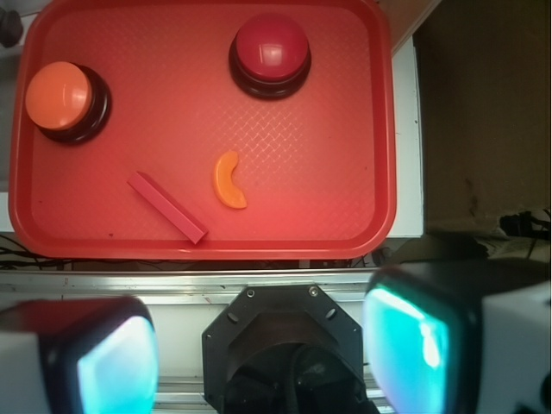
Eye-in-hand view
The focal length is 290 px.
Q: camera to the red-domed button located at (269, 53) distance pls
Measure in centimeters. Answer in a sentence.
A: Measured from the camera, the red-domed button located at (269, 53) is 27.3 cm away.
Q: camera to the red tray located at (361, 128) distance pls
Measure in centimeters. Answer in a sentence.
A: Measured from the camera, the red tray located at (361, 128) is 30.7 cm away.
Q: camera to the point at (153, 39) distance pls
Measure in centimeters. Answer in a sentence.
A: Measured from the camera, the point at (153, 39) is 30.4 cm away.
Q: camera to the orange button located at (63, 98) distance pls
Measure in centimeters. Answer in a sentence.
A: Measured from the camera, the orange button located at (63, 98) is 26.6 cm away.
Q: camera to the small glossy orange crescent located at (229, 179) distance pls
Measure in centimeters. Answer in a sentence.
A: Measured from the camera, the small glossy orange crescent located at (229, 179) is 29.0 cm away.
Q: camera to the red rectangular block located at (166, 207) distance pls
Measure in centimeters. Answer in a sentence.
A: Measured from the camera, the red rectangular block located at (166, 207) is 27.1 cm away.
